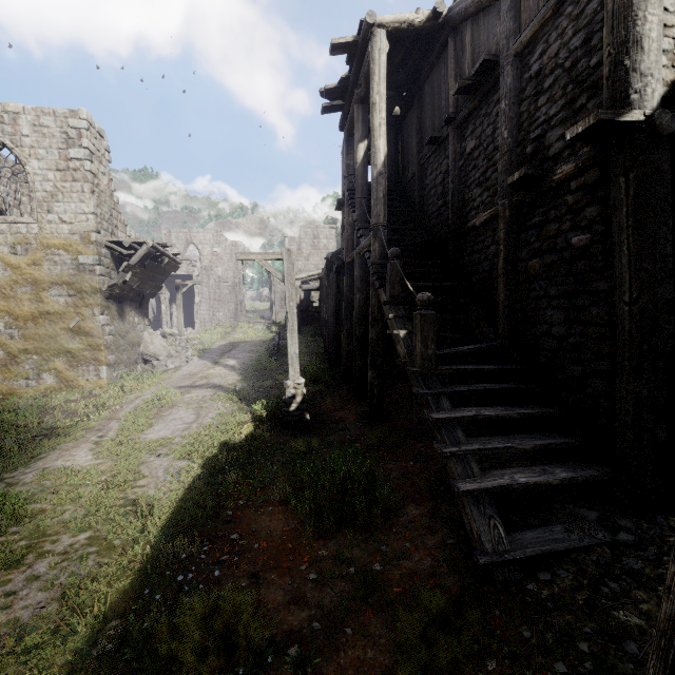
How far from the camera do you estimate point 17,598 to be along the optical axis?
12.2ft

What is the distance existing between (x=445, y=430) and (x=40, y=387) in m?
16.2

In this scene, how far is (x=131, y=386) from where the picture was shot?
13789 millimetres

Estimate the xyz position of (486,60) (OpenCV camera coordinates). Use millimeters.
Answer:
(3045, -5649, 6887)

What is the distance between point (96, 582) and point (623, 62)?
896cm

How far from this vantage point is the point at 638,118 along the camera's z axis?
4062 mm

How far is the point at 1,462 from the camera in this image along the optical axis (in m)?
7.56

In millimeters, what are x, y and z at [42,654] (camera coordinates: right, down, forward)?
(-2712, 2916, 3105)

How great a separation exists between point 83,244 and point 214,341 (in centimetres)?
1371

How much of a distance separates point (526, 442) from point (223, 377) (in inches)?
508

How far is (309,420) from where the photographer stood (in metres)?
9.16

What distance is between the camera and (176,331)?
29406mm

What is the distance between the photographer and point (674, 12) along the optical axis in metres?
4.32

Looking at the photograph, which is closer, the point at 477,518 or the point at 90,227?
the point at 477,518

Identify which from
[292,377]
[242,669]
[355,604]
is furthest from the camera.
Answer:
[292,377]

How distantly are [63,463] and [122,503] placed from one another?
9.18 feet

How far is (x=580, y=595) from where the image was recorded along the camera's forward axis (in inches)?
131

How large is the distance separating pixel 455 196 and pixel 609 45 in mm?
4567

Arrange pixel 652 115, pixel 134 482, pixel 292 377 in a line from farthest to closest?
1. pixel 292 377
2. pixel 134 482
3. pixel 652 115

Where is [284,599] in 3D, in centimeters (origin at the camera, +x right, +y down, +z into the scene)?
(-59, 289, 372)

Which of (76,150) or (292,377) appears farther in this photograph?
(76,150)

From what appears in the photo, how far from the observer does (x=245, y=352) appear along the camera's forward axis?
832 inches

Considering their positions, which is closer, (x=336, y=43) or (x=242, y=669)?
(x=242, y=669)
